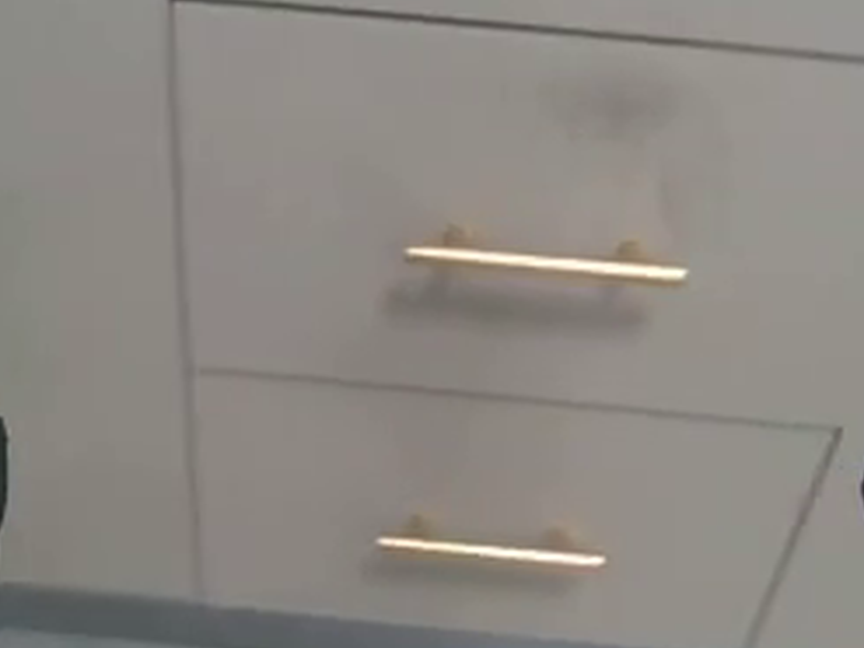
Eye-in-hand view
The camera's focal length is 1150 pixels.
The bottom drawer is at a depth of 721 millimeters.
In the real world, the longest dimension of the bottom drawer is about 373 millimeters.
